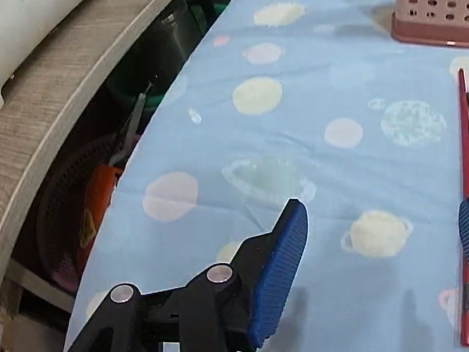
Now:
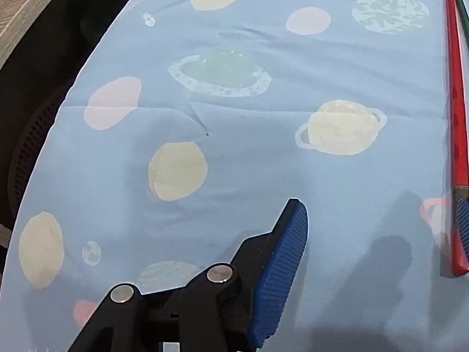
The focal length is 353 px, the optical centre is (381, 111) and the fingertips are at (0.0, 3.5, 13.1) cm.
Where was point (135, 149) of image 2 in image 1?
[199, 244]
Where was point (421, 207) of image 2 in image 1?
[439, 296]
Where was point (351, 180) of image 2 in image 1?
[385, 277]
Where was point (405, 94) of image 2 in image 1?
[427, 204]
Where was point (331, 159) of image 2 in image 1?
[369, 260]
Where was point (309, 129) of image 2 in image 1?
[352, 236]
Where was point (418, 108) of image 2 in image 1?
[437, 216]
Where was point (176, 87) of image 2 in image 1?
[231, 189]
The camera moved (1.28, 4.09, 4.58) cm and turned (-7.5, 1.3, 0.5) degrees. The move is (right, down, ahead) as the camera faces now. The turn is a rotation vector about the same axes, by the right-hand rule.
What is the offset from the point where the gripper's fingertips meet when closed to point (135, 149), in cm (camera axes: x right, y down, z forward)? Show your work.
Same point in image 1: (199, 244)
Lens distortion: too large to triangulate
Depth ≈ 16.1 cm
Right of the camera ≈ -13.7 cm
Down from the camera ≈ 2.1 cm
Offset = (right, down, depth) - fingertips = (-13.7, 2.1, 16.1) - (0.0, 3.5, 13.1) = (-13.7, -1.4, 3.0) cm
Between the fingers? no
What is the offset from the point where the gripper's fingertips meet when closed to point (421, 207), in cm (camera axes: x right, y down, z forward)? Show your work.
Same point in image 1: (439, 296)
Lens distortion: too large to triangulate
Depth ≈ 15.2 cm
Right of the camera ≈ 1.8 cm
Down from the camera ≈ 4.3 cm
Offset = (right, down, depth) - fingertips = (1.8, 4.3, 15.2) - (0.0, 3.5, 13.1) = (1.8, 0.8, 2.1) cm
Between the fingers? no
